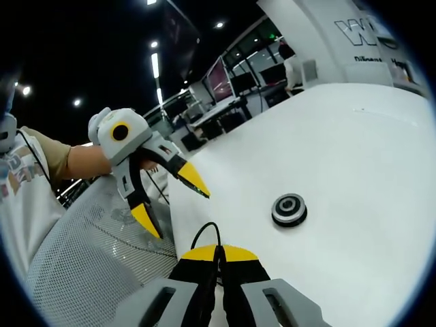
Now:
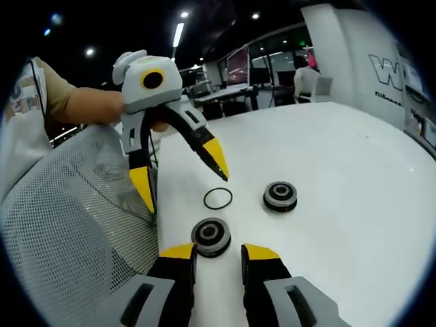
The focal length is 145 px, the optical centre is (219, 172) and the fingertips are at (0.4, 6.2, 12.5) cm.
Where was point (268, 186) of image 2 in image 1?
[275, 203]
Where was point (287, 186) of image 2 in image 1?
[292, 198]
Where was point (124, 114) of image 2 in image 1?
[113, 166]
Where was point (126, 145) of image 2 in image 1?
[122, 191]
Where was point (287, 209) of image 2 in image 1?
[298, 221]
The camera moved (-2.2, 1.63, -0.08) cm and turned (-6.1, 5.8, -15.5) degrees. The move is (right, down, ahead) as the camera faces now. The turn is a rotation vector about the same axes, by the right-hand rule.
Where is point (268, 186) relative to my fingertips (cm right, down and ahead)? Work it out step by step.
In image 1: (275, 203)
Lens distortion: small
With the camera's turn undone = (275, 203) rotated by (6.1, -5.8, 15.5) degrees = (250, 198)
Disparity in x = 250 - 268 = -18 px
Pixels from centre = 250 - 219 = 31 px
Depth = (focal length * move right - pixels from centre * move ahead) / disparity = (145 * (-2.2) - 31 * (-0.08)) / (-18) = (-319 - (-2.48)) / (-18) = -316.52 / (-18) = 17.6 cm
Right of the camera ≈ 6.2 cm
Down from the camera ≈ 1.7 cm
Offset = (right, down, depth) - fingertips = (6.2, 1.7, 17.6) - (0.4, 6.2, 12.5) = (5.8, -4.5, 5.1) cm
Between the fingers? no
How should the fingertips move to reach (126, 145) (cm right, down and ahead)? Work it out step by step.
In image 1: (122, 191)
Lens distortion: noticeable, but triangulation still works here
With the camera's turn undone = (122, 191) rotated by (6.1, -5.8, 15.5) degrees = (100, 146)
Disparity in x = 100 - 126 = -26 px
Pixels from centre = 100 - 219 = -119 px
Depth = (focal length * move right - pixels from centre * move ahead) / disparity = (145 * (-2.2) - (-119) * (-0.08)) / (-26) = (-319 - 9.52) / (-26) = -328.52 / (-26) = 12.6 cm
Right of the camera ≈ -9.7 cm
Down from the camera ≈ -2.9 cm
Offset = (right, down, depth) - fingertips = (-9.7, -2.9, 12.6) - (0.4, 6.2, 12.5) = (-10.1, -9.1, 0.1) cm
Between the fingers? no
